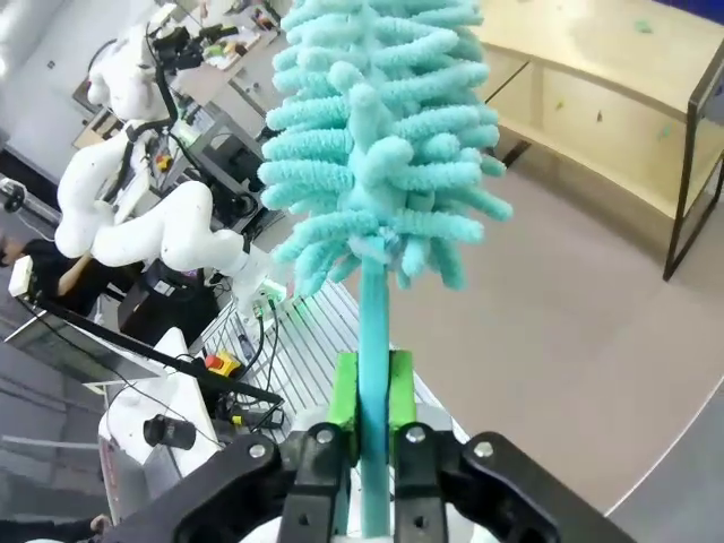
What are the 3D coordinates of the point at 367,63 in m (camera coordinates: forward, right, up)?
(0.105, 0.001, 0.061)

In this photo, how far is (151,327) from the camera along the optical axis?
7.540 ft

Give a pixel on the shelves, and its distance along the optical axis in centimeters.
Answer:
(612, 68), 33.7 centimeters

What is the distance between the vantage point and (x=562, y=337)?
580mm

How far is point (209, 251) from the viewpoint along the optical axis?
3.132 ft

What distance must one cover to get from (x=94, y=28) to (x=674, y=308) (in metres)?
6.730

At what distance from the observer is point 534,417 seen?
1.812ft

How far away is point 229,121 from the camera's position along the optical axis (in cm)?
221.3

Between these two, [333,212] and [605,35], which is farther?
[605,35]

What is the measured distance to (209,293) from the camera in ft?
8.482

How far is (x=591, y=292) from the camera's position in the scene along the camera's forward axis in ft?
1.910

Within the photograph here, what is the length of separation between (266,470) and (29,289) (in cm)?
53.6

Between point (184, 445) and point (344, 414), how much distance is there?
1036 millimetres

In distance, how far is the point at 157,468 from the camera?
0.970 meters

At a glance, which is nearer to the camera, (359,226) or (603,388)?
(359,226)

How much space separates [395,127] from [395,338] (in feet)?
2.168

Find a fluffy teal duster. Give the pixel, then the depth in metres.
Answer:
[380, 137], 0.106 metres

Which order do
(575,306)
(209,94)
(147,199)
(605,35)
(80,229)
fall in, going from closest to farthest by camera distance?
(605,35)
(575,306)
(80,229)
(209,94)
(147,199)

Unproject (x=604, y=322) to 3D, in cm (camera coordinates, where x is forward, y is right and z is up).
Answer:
(55.1, 37.3, -6.9)
